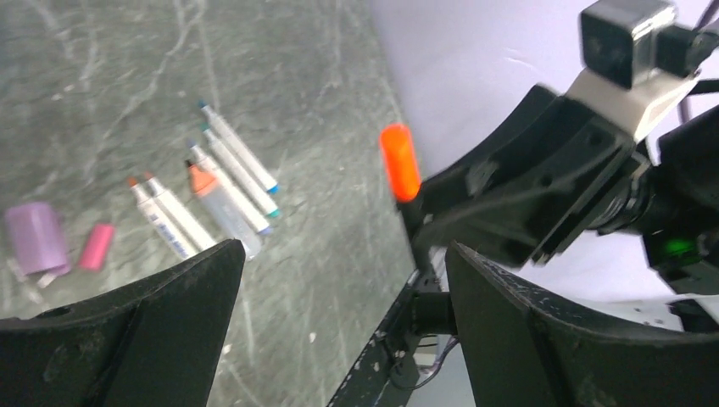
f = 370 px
is the cap at (398, 162) thinner than 40 millimetres across
Return JSON.
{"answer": true}
What is the real-world size of the cap at (398, 162) at its longest, in mm? Return JSON.
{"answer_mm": 42}
